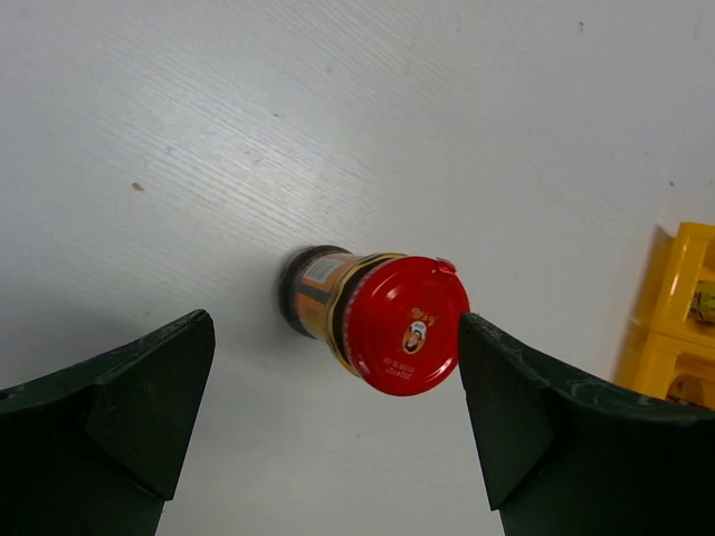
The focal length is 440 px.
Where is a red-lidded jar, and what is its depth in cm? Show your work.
Location: (385, 309)
Opposite edges: (363, 378), (379, 253)
Span in the image = √((379 - 363)² + (378 - 253)²) = 126 px
True span ≈ 5.9 cm
Depth = focal length × true span / span in the image = 440 × 5.9 / 126 = 20.6 cm
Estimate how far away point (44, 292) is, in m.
0.254
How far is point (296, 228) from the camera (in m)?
0.311
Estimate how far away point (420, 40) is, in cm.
33.5
